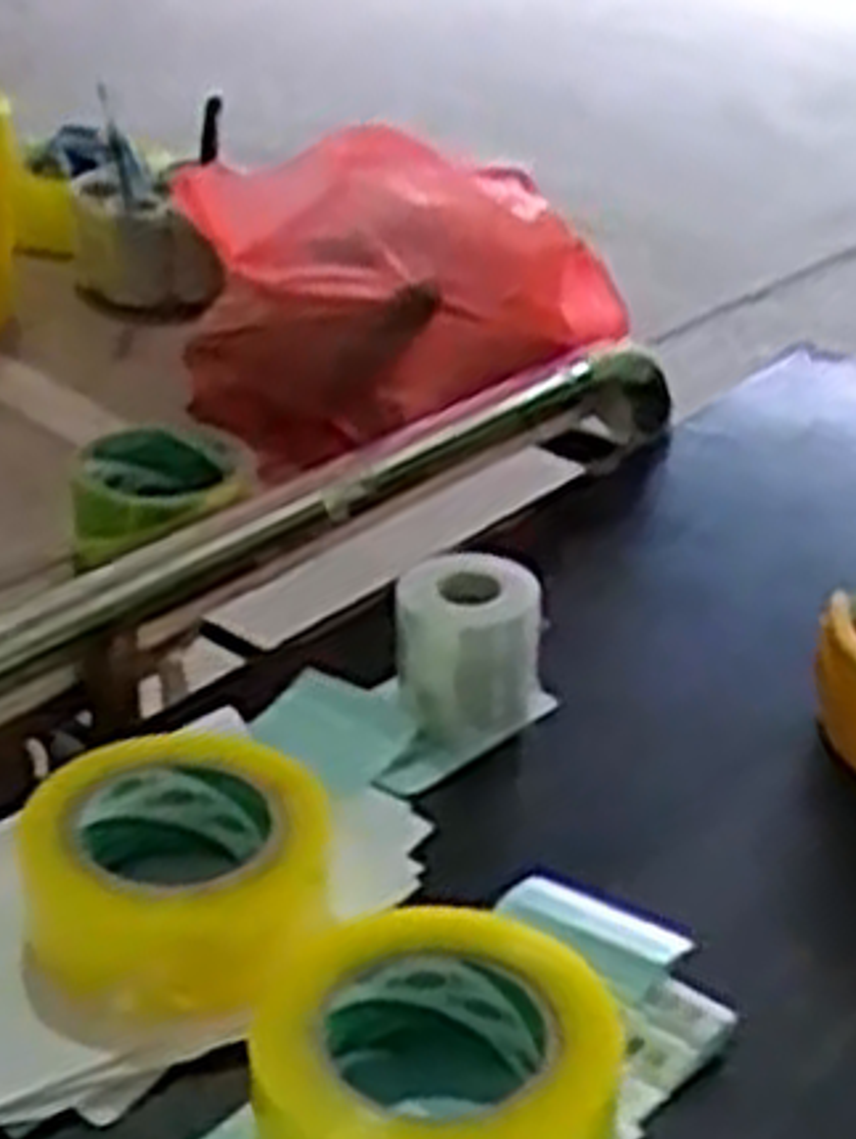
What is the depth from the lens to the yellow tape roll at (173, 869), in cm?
78.0
